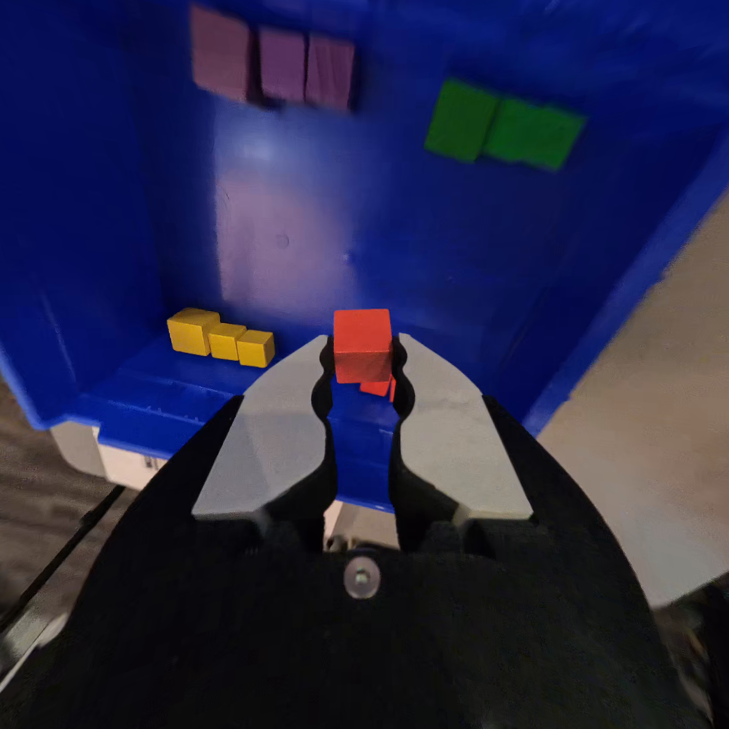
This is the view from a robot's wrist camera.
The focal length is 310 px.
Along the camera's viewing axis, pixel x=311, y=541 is 0.197 meters out.
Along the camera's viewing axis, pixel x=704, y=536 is 0.308 meters out.
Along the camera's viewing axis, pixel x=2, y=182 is 0.126 meters out.
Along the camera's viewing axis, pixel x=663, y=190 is 0.134 meters out.
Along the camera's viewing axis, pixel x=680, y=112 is 0.120 meters out.
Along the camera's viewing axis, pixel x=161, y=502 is 0.064 meters out.
